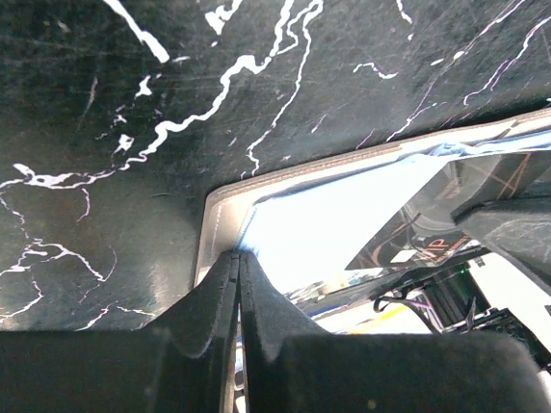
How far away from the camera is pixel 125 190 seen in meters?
0.088

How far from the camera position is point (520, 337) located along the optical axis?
48.0cm

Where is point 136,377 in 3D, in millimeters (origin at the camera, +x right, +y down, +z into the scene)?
(-10, 13, 30)

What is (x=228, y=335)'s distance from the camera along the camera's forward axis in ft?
0.249

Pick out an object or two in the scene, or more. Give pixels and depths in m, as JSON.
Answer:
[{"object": "card holder", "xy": [211, 232], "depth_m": 0.119}]

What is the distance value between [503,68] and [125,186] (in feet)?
0.324

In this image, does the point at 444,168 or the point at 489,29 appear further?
the point at 444,168

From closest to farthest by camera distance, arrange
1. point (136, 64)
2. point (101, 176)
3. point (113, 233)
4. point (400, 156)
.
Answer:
point (136, 64) < point (101, 176) < point (113, 233) < point (400, 156)

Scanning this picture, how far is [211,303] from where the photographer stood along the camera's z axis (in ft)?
0.299

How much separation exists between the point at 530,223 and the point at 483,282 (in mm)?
387

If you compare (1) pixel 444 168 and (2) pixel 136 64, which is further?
(1) pixel 444 168

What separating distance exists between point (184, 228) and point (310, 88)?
5.6 centimetres

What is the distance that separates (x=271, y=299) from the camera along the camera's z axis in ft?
0.311

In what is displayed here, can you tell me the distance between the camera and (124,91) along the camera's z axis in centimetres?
6.3

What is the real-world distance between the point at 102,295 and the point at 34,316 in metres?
0.022

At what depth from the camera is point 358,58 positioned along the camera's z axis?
81mm

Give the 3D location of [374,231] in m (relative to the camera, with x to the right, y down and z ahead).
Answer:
(0.039, 0.010, 0.171)

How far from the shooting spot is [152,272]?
140mm
